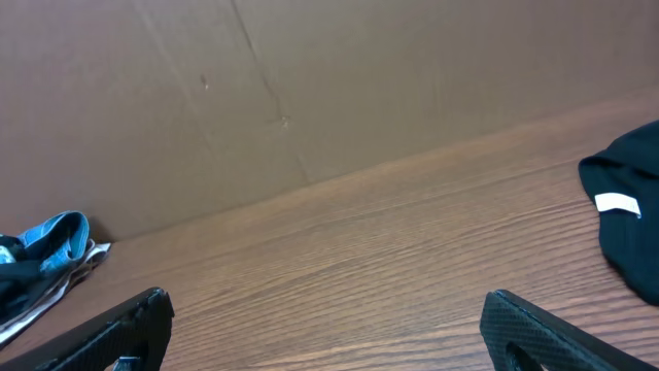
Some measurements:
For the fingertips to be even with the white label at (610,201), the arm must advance 0.227 metres.
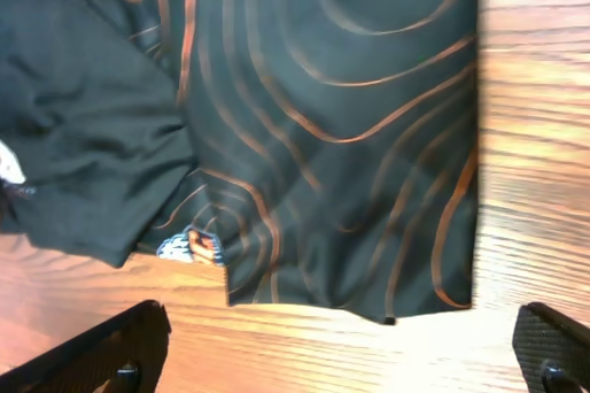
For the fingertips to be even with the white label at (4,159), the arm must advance 0.176 metres.
